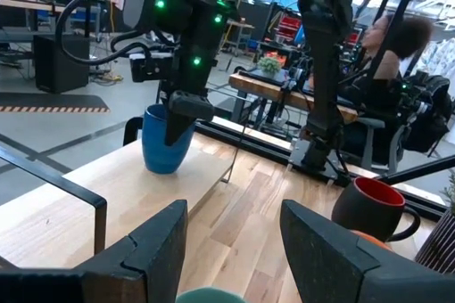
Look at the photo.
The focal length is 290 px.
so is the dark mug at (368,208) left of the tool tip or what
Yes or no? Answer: No.
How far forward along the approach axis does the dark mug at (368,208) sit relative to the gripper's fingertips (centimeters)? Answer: 31.4 centimeters.
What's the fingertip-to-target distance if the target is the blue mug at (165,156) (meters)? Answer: 0.384 meters.
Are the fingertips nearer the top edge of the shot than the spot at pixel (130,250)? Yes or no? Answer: Yes.
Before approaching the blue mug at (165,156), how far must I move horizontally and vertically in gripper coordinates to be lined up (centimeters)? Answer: Left by 8.8 centimeters, down by 9.9 centimeters.
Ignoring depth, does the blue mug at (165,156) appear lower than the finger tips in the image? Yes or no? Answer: No.
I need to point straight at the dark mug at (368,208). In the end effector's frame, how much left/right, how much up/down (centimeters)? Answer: Right by 24.2 centimeters, down by 17.2 centimeters.
